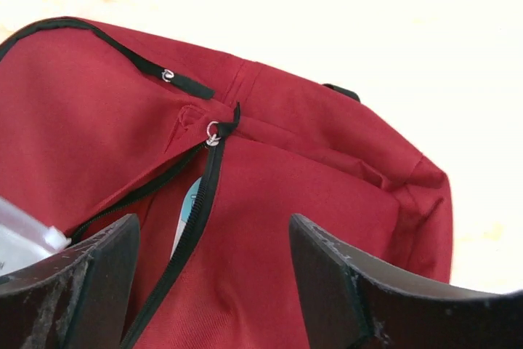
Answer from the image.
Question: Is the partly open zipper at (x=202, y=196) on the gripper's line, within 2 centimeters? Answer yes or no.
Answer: yes

